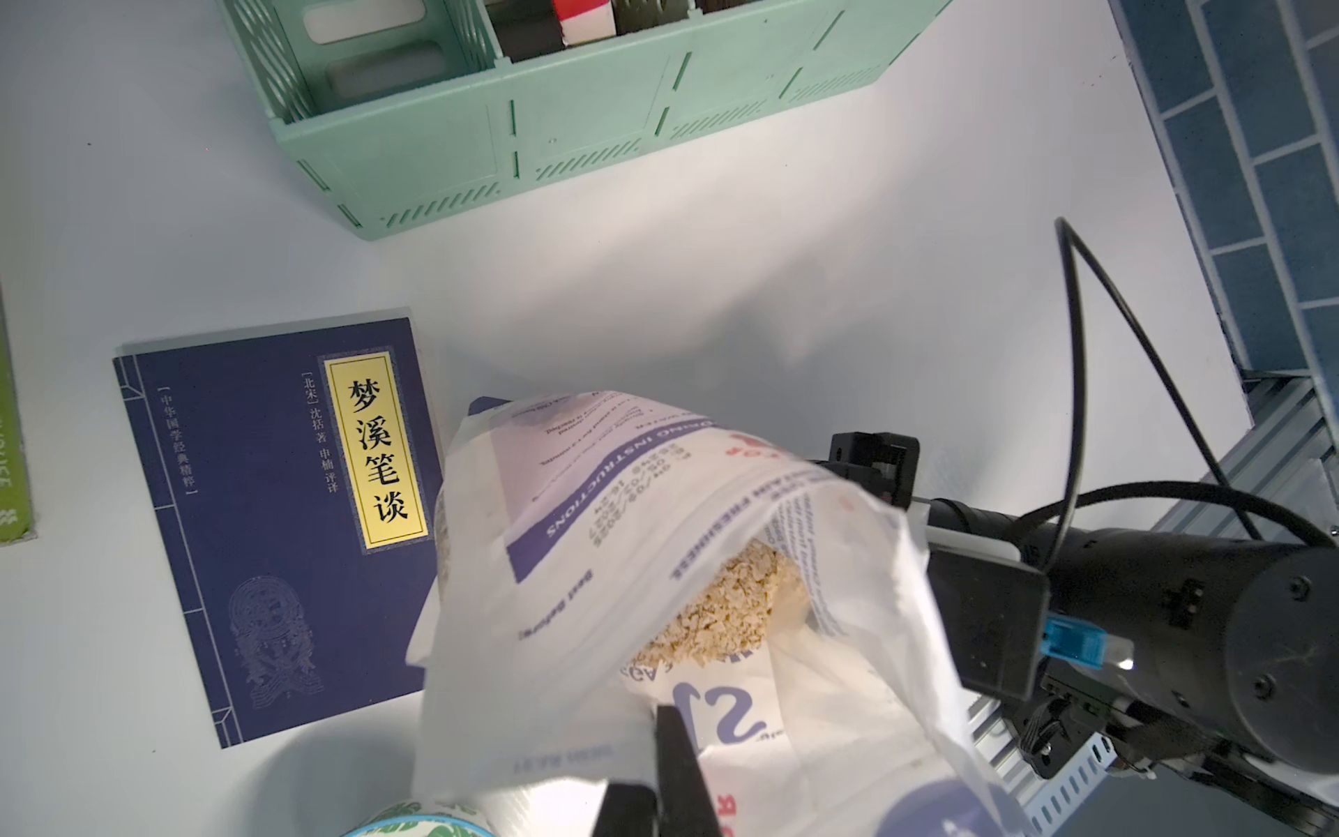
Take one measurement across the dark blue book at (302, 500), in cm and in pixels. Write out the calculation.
Physical size ≈ 18.6 cm
Opposite edges: (259, 336), (358, 707)
Apparent size = √((358 − 259)² + (707 − 336)²) = 384 px
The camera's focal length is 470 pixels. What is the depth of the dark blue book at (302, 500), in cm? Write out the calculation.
Distance = focal length × physical size / apparent size = 470 × 18.6 / 384 = 22.8 cm
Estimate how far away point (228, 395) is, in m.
0.228
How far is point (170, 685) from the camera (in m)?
0.234
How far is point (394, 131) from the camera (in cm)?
17.2
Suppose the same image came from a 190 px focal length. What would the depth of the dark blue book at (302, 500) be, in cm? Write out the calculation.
Distance = focal length × physical size / apparent size = 190 × 18.6 / 384 = 9.2 cm
